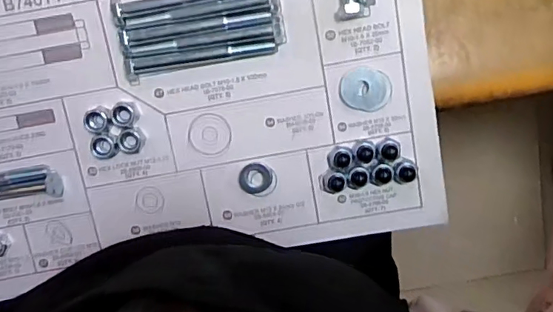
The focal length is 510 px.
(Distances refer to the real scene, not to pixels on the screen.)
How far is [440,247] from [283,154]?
836 millimetres

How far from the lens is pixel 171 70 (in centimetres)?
36.1

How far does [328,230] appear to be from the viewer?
38.9 cm

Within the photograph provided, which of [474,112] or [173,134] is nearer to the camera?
[173,134]

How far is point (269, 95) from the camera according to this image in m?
0.368

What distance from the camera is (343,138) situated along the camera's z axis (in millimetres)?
373

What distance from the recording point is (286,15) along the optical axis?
0.356m

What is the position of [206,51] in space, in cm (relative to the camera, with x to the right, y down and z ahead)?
(-4.9, -7.3, 35.4)

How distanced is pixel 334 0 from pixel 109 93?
171 mm

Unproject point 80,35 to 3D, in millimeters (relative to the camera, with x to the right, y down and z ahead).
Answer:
(-138, -85, 357)

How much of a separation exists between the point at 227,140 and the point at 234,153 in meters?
0.011

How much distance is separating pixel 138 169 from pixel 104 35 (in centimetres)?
9.8

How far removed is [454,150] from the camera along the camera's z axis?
109.7 cm

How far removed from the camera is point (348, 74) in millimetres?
364

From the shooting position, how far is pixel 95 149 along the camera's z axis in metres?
0.365

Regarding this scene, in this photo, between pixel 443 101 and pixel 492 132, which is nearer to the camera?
pixel 443 101

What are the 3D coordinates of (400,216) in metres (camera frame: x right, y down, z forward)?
(0.093, 0.046, 0.384)

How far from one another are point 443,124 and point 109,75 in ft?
2.918

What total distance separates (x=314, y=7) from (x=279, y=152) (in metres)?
0.105

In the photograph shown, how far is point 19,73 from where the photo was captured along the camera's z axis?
1.178 ft

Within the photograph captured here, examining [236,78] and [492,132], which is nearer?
[236,78]
